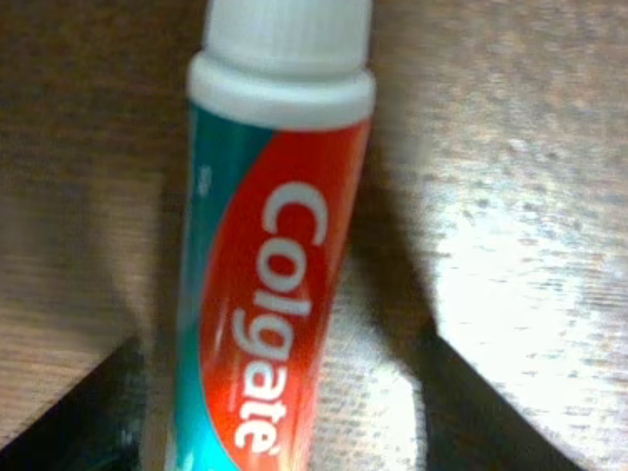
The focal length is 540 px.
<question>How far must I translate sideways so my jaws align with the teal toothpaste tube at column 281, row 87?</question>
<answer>Right by 2 millimetres.</answer>
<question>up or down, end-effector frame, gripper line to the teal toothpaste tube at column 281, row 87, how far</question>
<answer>Up by 55 millimetres.</answer>
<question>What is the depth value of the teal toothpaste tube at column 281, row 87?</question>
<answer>56 millimetres.</answer>
